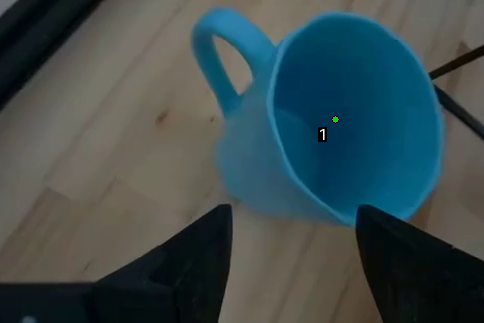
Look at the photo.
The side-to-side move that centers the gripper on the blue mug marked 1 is 27 millimeters right.
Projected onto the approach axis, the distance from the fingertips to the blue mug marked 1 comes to 93 millimeters.
